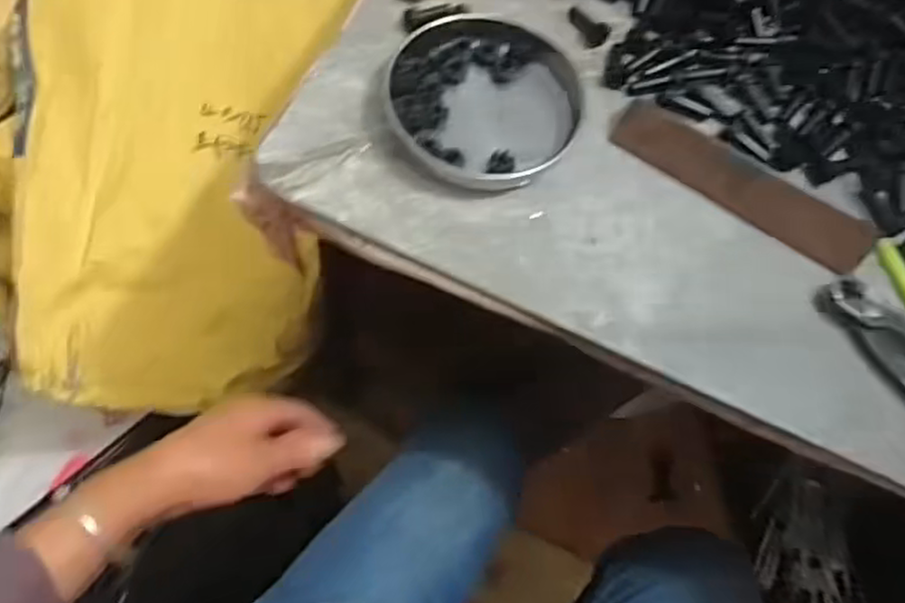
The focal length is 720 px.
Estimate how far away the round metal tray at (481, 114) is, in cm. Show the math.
Edges: (380, 103), (583, 103)
Actual size ≈ 14.6 cm
Size in pixels = 583 - 380 = 203 px
Depth = focal length * actual size / size in pixels = 720 * 14.6 / 203 = 51.8 cm
